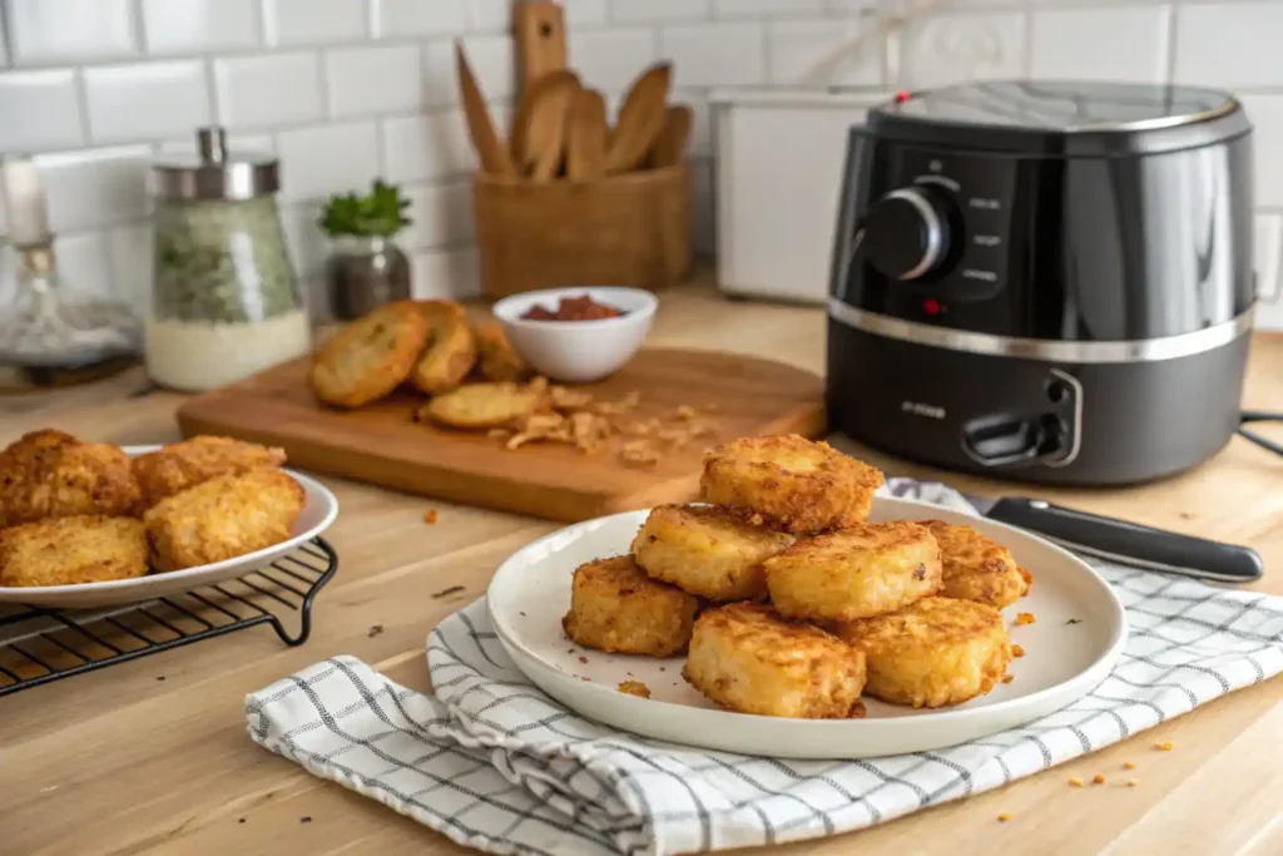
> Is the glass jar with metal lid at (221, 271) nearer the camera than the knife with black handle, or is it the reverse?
knife with black handle
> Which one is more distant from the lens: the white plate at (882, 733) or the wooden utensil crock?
wooden utensil crock
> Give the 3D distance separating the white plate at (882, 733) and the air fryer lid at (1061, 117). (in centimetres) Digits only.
42.6
